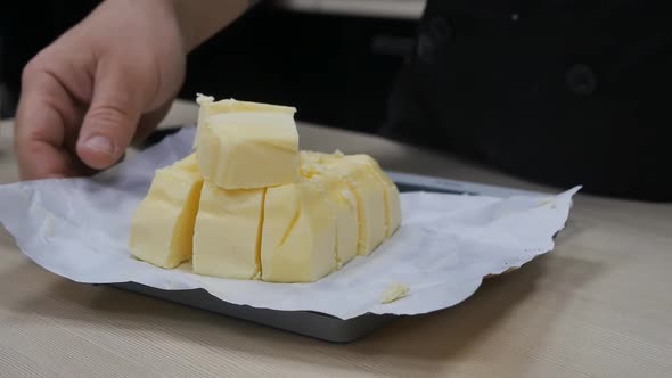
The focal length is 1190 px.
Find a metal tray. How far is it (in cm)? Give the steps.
Location: (319, 319)
Edges: (111, 285), (531, 192)
Span in the image = sqrt((531 - 111)^2 + (285 - 192)^2) = 430 px
Real span ≈ 21.7 cm
Distance from the camera = focal length * real span / span in the image = 1190 * 21.7 / 430 = 60.1 cm
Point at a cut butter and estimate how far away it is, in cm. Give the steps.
Location: (263, 202)
Edges: (147, 195), (400, 208)
Span in the image = sqrt((400 - 147)^2 + (208 - 195)^2) = 253 px
Real span ≈ 13.8 cm
Distance from the camera = focal length * real span / span in the image = 1190 * 13.8 / 253 = 64.9 cm
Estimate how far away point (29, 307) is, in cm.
63.6
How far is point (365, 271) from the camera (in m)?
0.662
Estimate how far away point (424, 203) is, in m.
0.775
